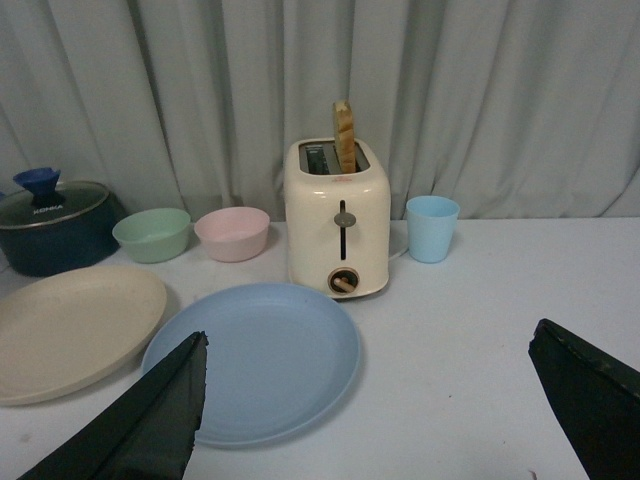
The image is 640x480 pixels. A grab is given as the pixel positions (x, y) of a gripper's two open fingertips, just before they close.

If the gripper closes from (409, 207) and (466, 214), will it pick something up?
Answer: No

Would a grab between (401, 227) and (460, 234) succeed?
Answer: Yes

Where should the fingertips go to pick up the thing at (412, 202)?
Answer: [[399, 218], [461, 226]]

